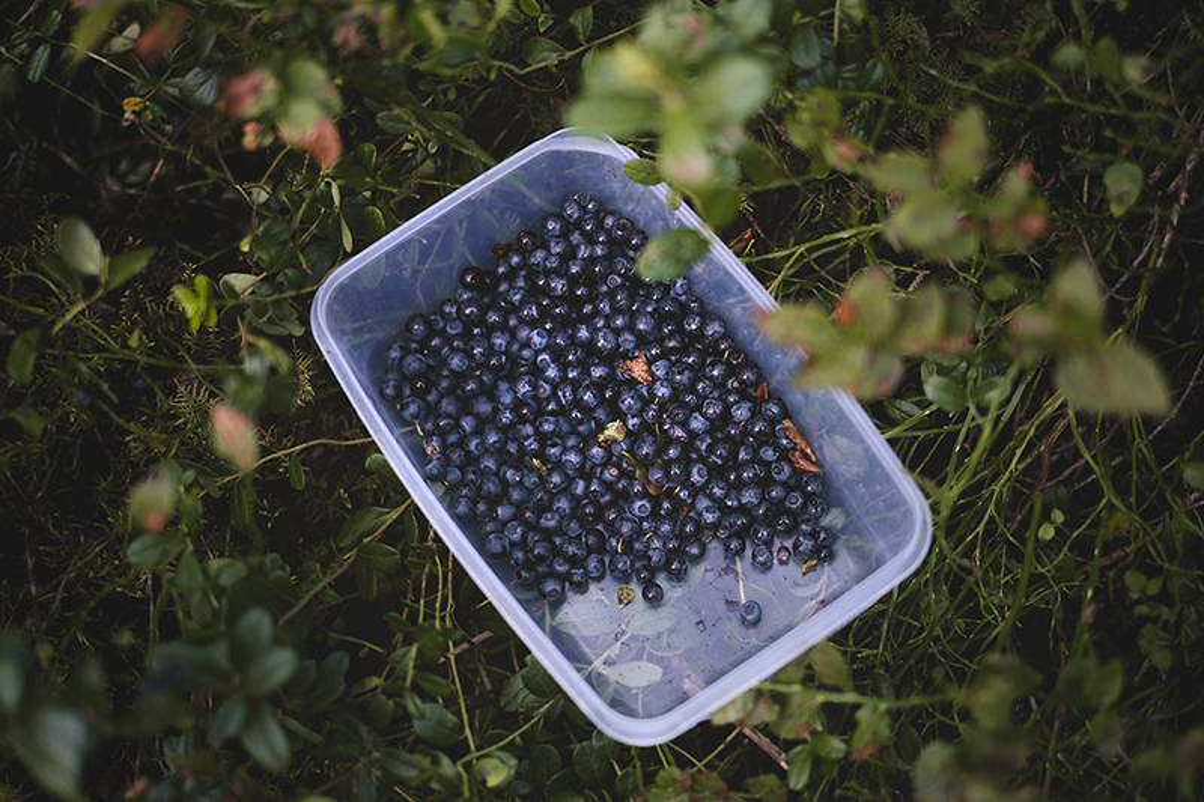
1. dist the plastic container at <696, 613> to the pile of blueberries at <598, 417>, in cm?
around 7.8 cm
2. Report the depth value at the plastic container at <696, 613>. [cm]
around 31.3 cm
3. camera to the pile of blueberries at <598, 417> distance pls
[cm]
around 30.9 cm
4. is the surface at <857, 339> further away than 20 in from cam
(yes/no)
no
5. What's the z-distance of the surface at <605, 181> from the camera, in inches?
around 12.5 in
